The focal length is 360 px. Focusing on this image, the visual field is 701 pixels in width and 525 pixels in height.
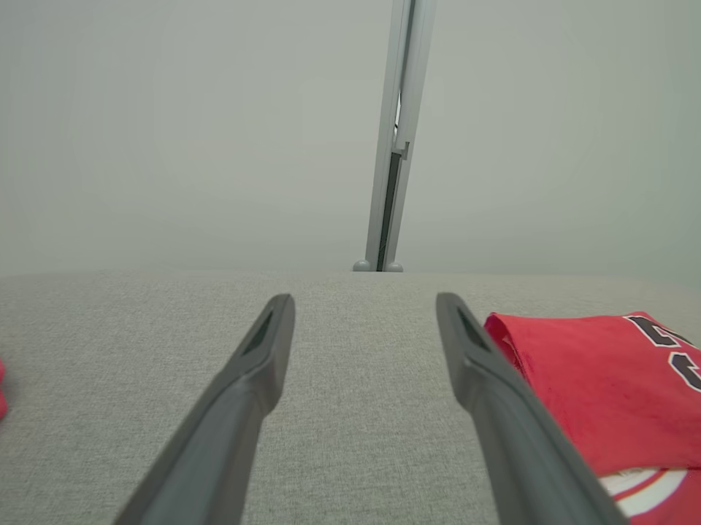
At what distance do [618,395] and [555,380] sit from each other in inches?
1.86

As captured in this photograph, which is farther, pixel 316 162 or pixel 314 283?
pixel 316 162

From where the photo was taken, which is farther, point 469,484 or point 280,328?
point 469,484

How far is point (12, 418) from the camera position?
0.229 metres

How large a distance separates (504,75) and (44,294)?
0.784 metres

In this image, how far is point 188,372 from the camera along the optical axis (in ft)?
0.904

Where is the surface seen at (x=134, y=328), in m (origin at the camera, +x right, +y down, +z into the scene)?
(-0.192, 0.059, 0.325)

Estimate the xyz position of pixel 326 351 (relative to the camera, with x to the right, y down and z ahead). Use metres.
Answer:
(-0.021, 0.076, 0.306)

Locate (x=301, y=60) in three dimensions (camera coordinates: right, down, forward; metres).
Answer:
(-0.084, -0.353, 0.641)

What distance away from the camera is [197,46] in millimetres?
614

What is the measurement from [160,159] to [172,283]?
36.9cm

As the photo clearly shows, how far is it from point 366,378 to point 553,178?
720 mm

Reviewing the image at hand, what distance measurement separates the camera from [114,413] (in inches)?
9.35

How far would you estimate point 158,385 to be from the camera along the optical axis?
262 millimetres

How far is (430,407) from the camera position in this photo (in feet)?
0.835

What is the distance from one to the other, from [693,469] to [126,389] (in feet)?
1.265

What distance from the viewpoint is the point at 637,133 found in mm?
747

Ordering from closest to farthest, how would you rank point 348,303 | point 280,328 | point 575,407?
point 280,328, point 575,407, point 348,303

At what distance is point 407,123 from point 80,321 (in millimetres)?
608

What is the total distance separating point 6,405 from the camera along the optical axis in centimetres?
23.2

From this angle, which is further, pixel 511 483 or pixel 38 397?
pixel 38 397

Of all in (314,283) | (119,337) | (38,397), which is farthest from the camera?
(314,283)

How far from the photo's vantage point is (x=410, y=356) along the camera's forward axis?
1.004 feet
